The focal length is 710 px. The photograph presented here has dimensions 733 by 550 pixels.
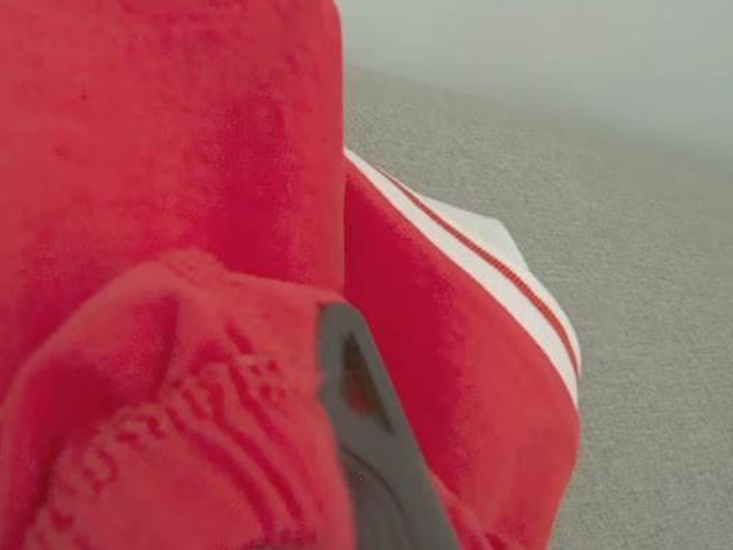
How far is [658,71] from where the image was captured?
512mm

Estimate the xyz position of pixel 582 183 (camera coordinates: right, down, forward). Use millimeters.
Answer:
(96, -41, 316)

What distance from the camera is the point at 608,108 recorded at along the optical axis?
0.535 meters

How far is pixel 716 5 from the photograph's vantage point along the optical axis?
18.57 inches

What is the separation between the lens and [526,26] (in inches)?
18.13

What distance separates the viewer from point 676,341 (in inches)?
10.76

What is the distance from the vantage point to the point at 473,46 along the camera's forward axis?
466 millimetres

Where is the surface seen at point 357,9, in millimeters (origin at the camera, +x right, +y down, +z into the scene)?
(-6, -159, 424)

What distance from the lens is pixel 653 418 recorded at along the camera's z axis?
0.243m

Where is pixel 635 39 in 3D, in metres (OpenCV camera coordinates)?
(0.182, -0.160, 0.484)

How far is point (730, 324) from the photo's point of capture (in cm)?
29.5

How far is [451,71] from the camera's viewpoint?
1.578 ft
